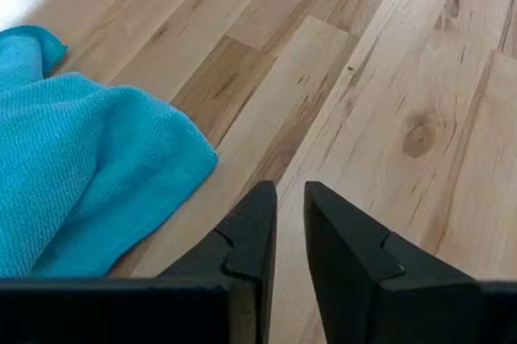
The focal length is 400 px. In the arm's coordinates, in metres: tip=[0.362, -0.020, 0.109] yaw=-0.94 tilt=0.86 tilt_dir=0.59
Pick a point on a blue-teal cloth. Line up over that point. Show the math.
Blue-teal cloth: at (34, 169)
Where the gripper would land: (269, 277)
Gap right in the image ~ -0.111 m
Gap up in the image ~ 0.038 m
Image right, in the arm's axes = (cos(yaw), sin(yaw)) = (cos(-0.94), sin(-0.94)) = (0.590, -0.808)
Image up, in the arm's axes = (-sin(yaw), cos(yaw)) = (0.808, 0.590)
Move = gap right * image right + gap up * image up = -0.111 * (0.590, -0.808) + 0.038 * (0.808, 0.590) = (-0.035, 0.112) m
Goal = tip + move = (0.362, -0.020) + (-0.035, 0.112) = (0.327, 0.092) m
Length of the move = sqrt((-0.035)**2 + 0.112**2) = 0.117 m
Already lined up (within 0.02 m)? 0.117 >= 0.02, so no
